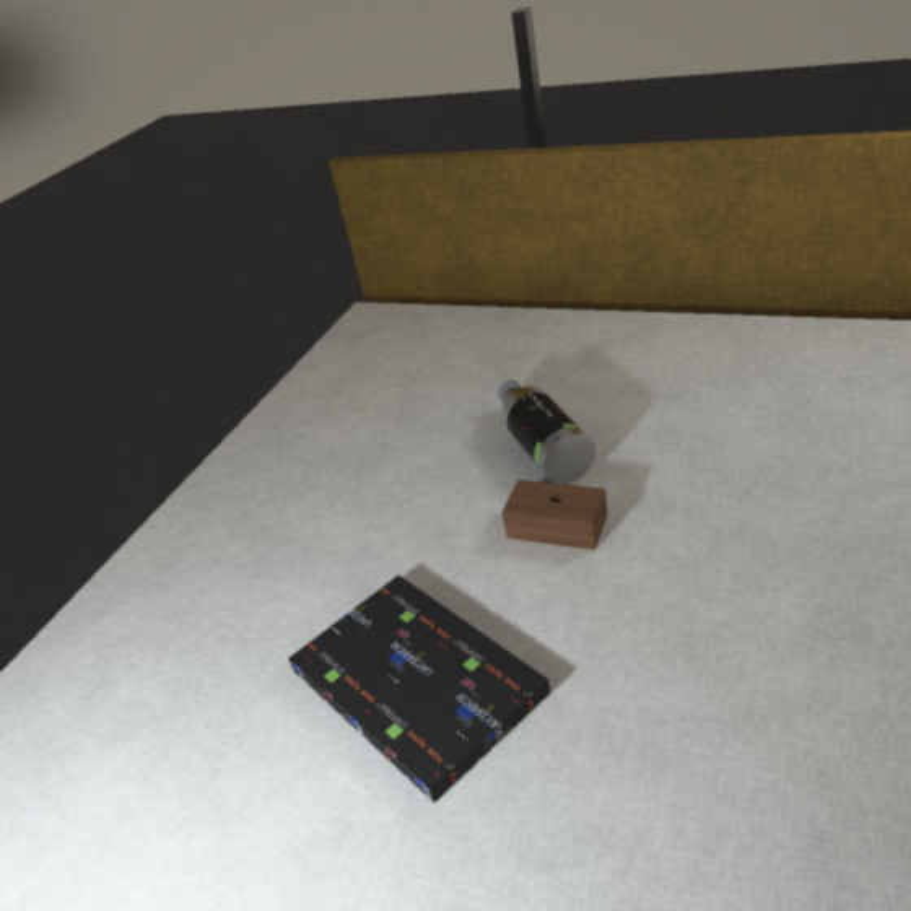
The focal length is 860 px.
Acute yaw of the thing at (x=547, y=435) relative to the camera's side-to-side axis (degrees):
69 deg
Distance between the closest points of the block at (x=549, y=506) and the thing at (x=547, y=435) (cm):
2.6 cm
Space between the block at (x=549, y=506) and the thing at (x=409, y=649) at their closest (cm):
11.7 cm
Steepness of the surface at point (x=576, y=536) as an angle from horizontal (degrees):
90 deg
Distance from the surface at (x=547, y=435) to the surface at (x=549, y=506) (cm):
9.5 cm
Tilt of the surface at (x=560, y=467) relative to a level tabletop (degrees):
90 deg
